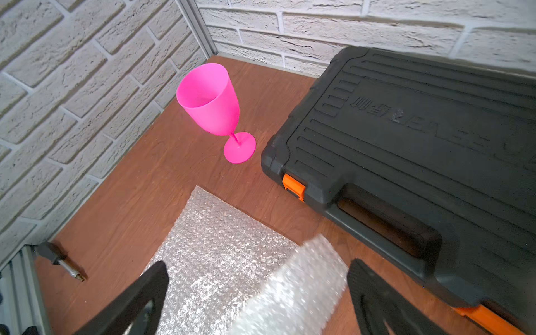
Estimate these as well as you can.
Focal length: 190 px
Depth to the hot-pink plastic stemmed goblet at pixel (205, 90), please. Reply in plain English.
The distance from the camera to the hot-pink plastic stemmed goblet is 32.6 centimeters.

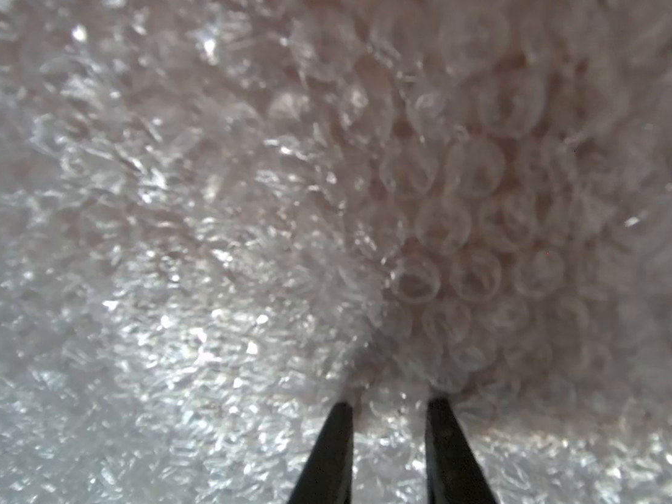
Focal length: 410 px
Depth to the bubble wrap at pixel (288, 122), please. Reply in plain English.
The distance from the camera to the bubble wrap is 7.0 centimeters.

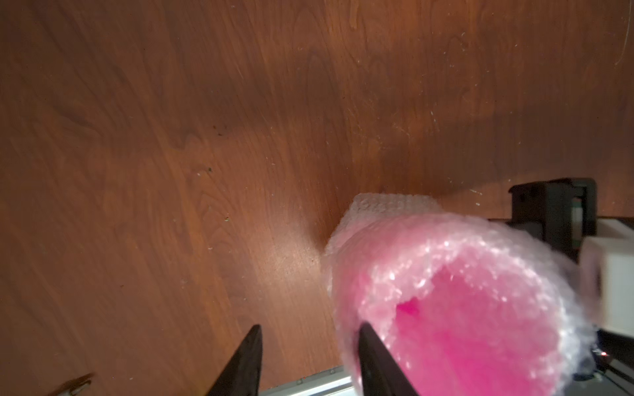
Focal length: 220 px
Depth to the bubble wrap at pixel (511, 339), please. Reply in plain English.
The distance from the camera to the bubble wrap is 9.3 centimeters.

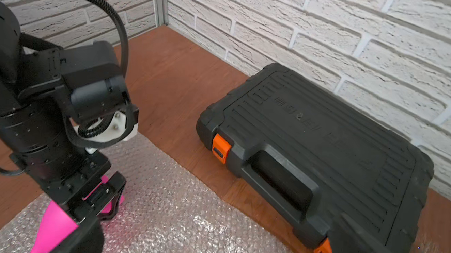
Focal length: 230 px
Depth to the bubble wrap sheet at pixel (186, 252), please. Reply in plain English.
The distance from the camera to the bubble wrap sheet is 35.0 centimeters.

